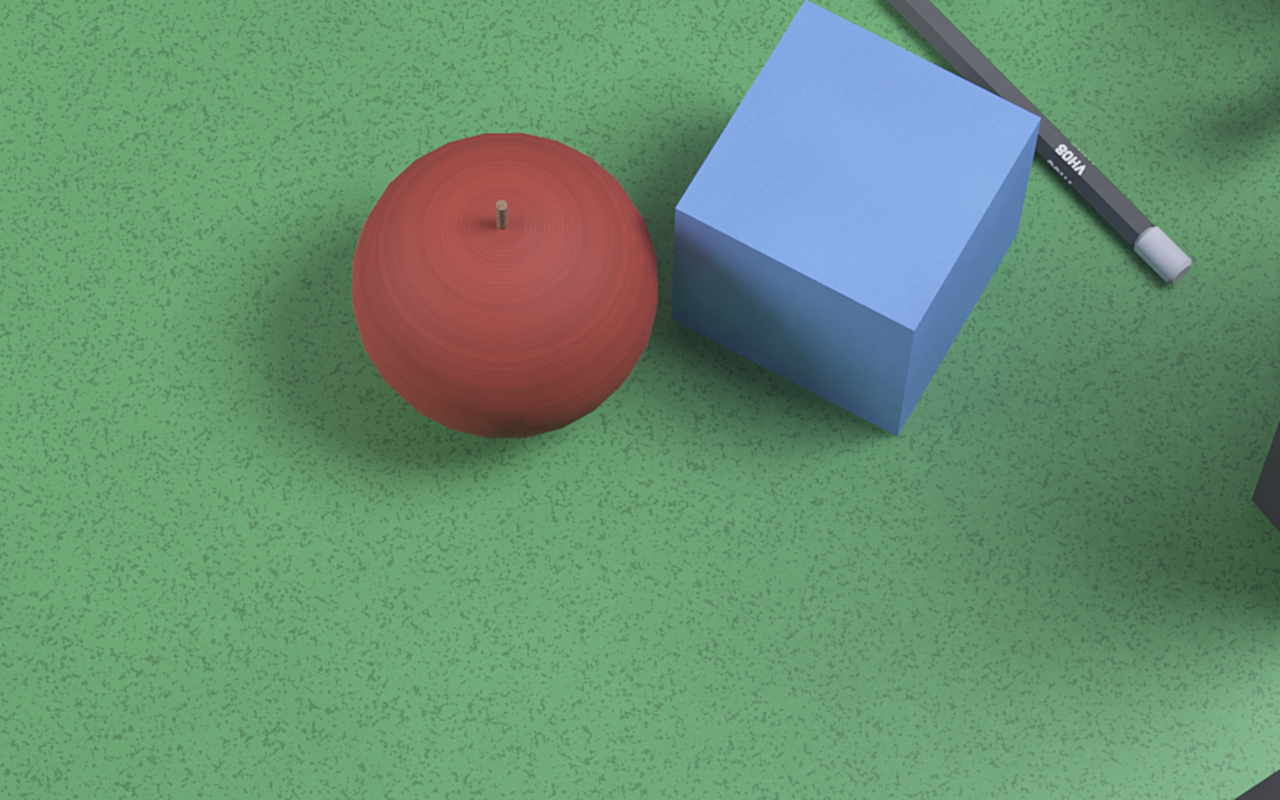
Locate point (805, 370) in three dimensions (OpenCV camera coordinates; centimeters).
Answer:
(3.9, -0.7, 105.0)

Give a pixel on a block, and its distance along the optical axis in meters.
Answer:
(851, 216), 1.010 meters

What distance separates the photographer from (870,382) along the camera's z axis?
3.399ft

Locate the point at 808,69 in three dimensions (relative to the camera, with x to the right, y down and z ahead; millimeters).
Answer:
(38, -75, 1024)

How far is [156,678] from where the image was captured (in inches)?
40.53

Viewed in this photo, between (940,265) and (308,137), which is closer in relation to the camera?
(940,265)

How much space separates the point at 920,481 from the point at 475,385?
0.113 meters

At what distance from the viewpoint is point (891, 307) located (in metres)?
1.001

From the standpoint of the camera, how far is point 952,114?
1020 millimetres

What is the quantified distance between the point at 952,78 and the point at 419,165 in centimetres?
12.3

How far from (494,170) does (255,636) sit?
0.122 m

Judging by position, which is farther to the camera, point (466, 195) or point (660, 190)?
point (660, 190)

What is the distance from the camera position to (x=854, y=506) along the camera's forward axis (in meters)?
1.048

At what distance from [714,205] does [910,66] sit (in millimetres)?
57

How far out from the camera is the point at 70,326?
1.064 meters

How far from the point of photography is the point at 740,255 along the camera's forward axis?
3.325 ft

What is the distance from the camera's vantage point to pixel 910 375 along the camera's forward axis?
3.366ft
